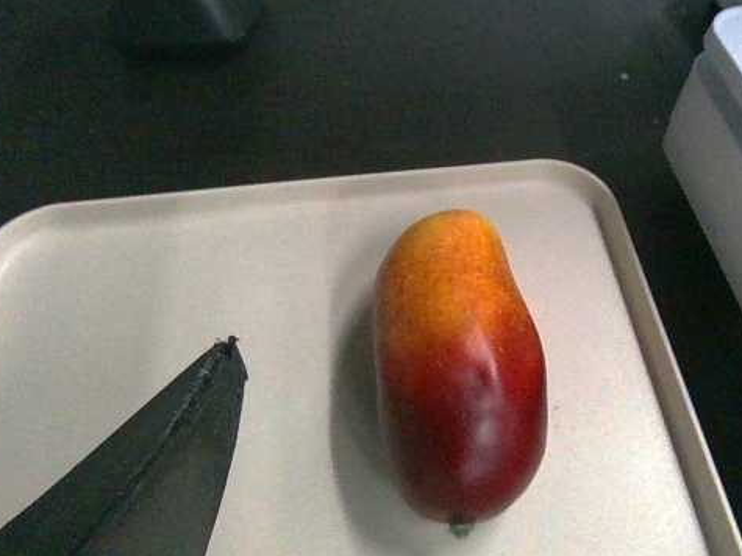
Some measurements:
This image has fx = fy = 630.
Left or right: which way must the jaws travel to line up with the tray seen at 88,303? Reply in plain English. To reach the tray seen at 88,303, the hand has to go left.
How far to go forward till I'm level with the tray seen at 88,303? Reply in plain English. The fingertips would draw even with the tray seen at 88,303 after a forward move of 154mm.
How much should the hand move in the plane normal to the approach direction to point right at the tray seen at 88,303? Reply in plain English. Aligning the claw with the tray seen at 88,303 in the end effector's frame takes 170mm left and 107mm down.
